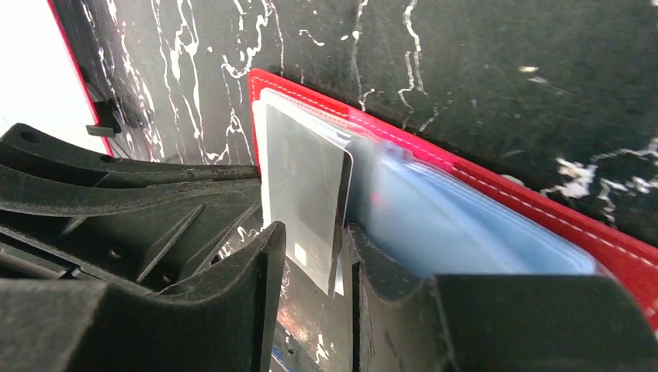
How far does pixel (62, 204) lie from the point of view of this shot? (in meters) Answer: about 0.138 meters
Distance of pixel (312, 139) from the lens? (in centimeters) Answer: about 13.2 centimeters
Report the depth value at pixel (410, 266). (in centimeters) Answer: about 12.0 centimeters
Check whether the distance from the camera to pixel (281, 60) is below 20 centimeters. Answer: yes
